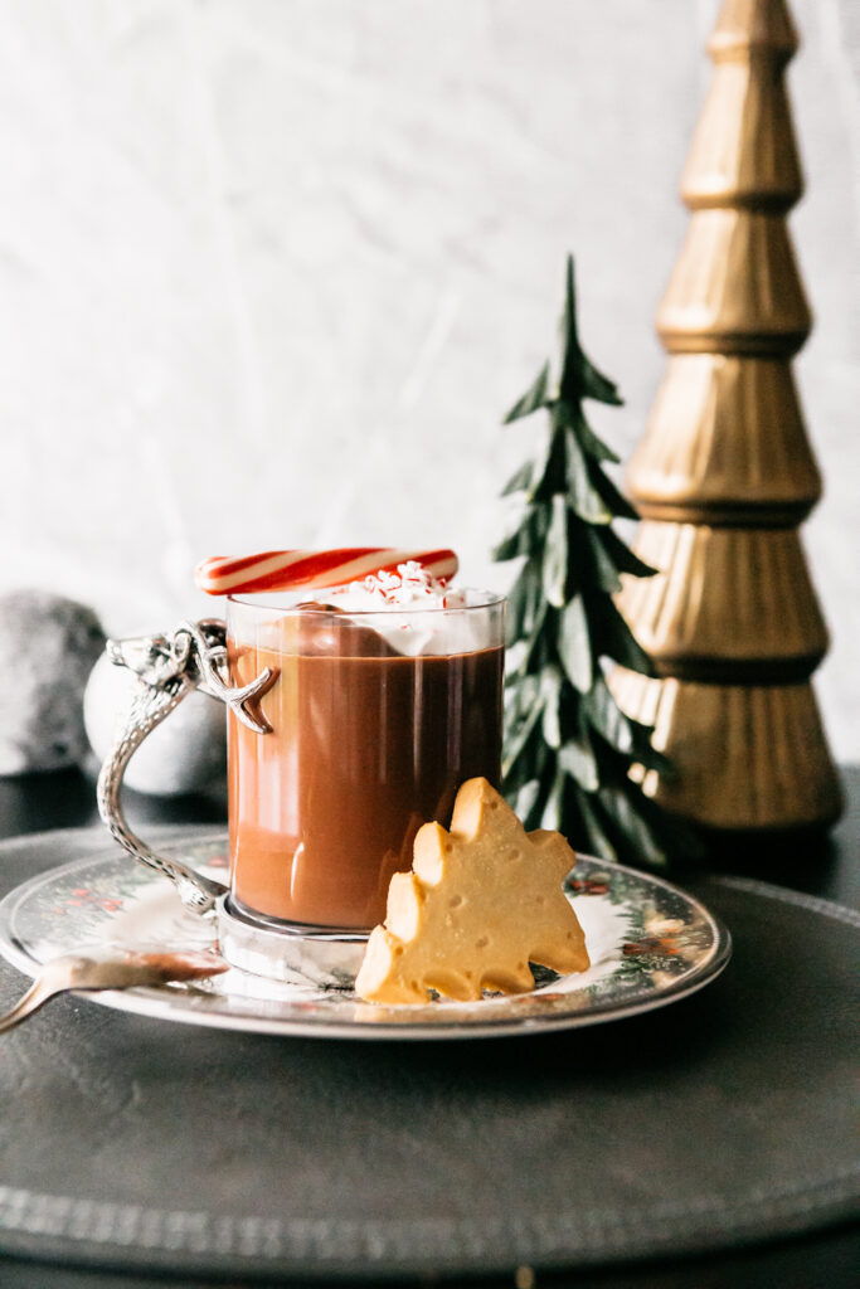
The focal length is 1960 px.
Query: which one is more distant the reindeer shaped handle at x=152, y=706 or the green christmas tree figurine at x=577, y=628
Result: green christmas tree figurine
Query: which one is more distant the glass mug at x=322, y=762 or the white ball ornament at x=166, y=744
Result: white ball ornament
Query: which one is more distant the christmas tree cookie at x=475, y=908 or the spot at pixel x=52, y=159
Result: spot at pixel x=52, y=159
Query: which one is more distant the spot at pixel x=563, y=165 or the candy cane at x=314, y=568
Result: spot at pixel x=563, y=165
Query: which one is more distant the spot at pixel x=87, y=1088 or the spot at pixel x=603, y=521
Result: spot at pixel x=603, y=521
